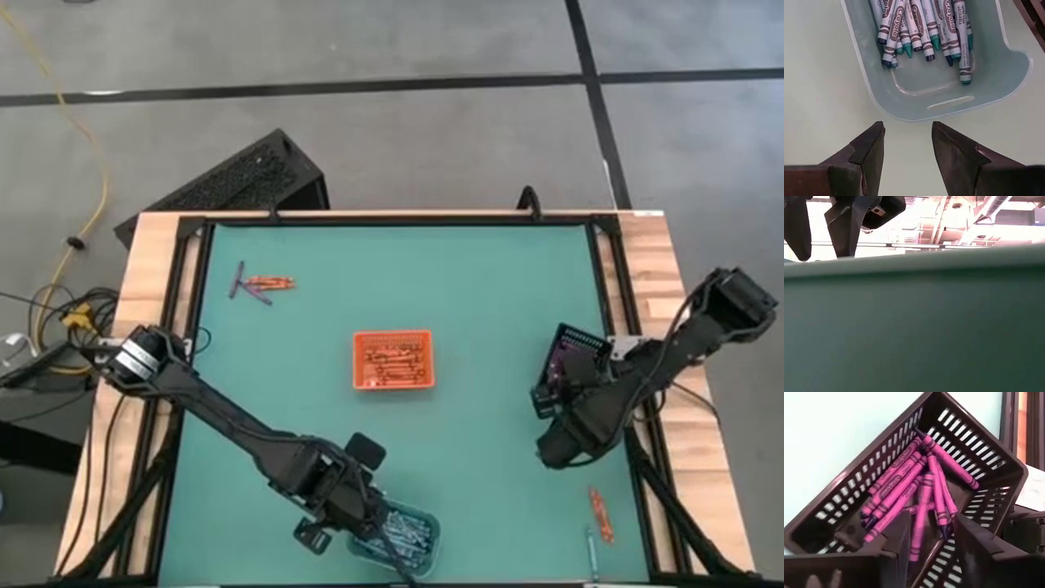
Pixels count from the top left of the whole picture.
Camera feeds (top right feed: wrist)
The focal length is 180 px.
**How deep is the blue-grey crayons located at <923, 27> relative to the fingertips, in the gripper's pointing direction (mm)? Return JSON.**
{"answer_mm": 70}

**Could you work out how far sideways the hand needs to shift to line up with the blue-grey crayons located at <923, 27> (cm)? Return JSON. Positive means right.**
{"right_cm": 1.7}

